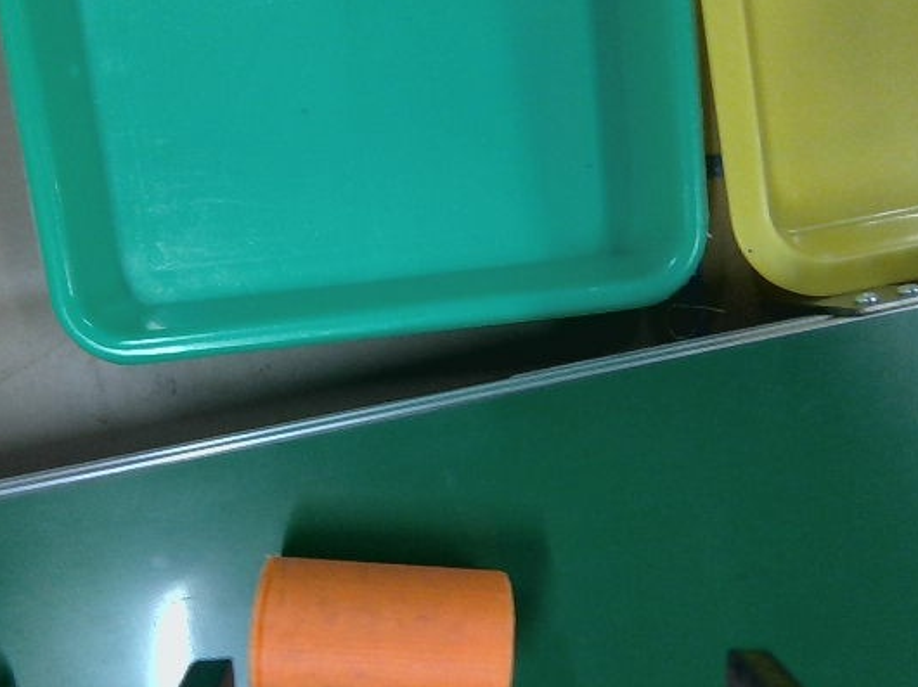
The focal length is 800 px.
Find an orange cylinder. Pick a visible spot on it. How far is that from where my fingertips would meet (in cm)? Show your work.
Where the fingertips would meet: at (476, 677), depth ~ 16.0 cm
Orange cylinder: at (361, 634), depth ~ 25.1 cm
Forward = object depth - fingertip depth = 25.1 - 16.0 = 9.1 cm
Right of the fingertips ~ -3.0 cm
Down from the fingertips ~ 2.1 cm
Straight-line distance = sqrt(forward**2 + right**2 + down**2) = sqrt(9.1**2 + (-3.0)**2 + 2.1**2) = 9.8 cm
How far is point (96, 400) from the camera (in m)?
0.339
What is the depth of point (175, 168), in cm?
32.0
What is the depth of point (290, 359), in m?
0.337
